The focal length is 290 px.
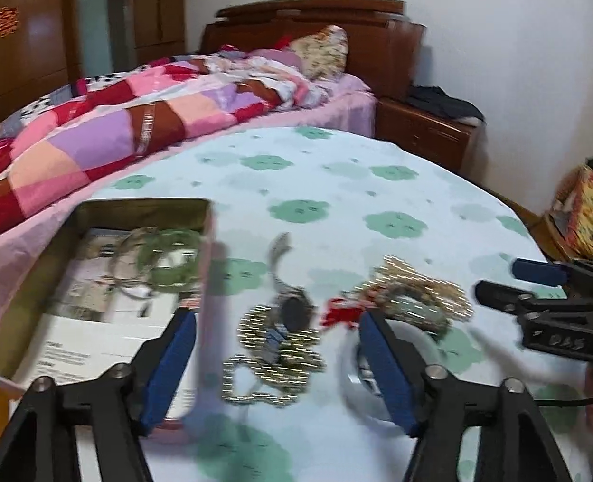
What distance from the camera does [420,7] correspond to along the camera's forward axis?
3.850 feet

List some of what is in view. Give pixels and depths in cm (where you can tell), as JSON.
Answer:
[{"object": "tin box", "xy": [98, 288], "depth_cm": 20.7}, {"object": "blurred pearl strand", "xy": [296, 369]}, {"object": "watch", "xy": [296, 313], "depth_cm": 19.9}]

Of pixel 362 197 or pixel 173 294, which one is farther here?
pixel 362 197

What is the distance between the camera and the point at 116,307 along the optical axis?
19.7cm

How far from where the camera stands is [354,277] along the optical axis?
0.249 m

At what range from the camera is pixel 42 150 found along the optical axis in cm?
54.4

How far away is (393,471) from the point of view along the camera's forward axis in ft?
0.408

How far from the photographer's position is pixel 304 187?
1.163ft

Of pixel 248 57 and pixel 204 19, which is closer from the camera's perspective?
pixel 248 57

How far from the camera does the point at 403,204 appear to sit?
33.4 cm

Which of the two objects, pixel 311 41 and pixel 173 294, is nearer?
pixel 173 294

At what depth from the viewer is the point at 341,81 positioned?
1.388 meters

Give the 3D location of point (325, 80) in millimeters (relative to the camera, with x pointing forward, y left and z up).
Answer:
(1368, -167, 843)

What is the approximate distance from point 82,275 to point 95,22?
4023 mm

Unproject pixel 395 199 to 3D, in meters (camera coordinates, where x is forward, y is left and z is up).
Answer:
(0.343, -0.122, 0.050)

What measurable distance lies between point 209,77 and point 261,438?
51.48 inches

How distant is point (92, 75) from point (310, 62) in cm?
303.4

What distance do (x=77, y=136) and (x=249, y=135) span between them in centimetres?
55.8
